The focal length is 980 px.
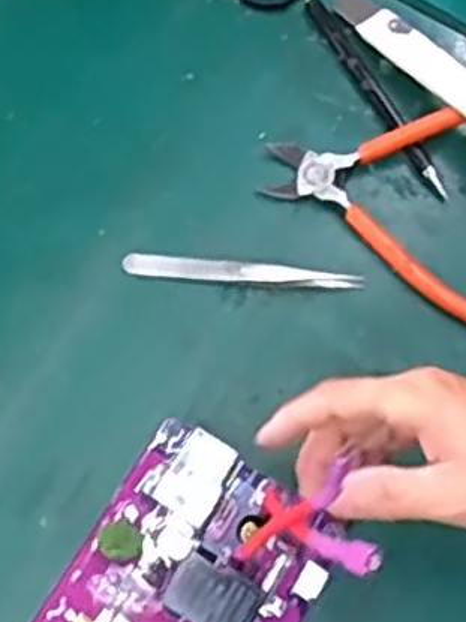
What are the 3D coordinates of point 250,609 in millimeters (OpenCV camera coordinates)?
(7, 104, 362)

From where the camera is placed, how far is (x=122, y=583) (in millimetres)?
375

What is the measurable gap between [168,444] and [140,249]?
0.126 m

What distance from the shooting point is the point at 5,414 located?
459 millimetres

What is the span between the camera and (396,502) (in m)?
0.361

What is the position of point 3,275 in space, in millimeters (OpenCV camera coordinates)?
(-110, -18, 478)

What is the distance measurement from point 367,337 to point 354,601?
0.380 feet

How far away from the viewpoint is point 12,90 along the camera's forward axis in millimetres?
508

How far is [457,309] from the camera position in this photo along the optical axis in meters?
0.471

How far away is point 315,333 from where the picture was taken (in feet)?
1.541

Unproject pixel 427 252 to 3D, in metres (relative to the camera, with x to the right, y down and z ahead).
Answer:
(0.097, -0.029, 0.484)

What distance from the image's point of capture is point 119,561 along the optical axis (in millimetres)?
376

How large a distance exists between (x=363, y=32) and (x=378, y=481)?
0.854ft

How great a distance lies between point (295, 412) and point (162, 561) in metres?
0.072

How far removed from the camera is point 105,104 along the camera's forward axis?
0.510m

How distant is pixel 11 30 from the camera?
51.6 centimetres

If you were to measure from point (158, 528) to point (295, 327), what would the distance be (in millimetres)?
130
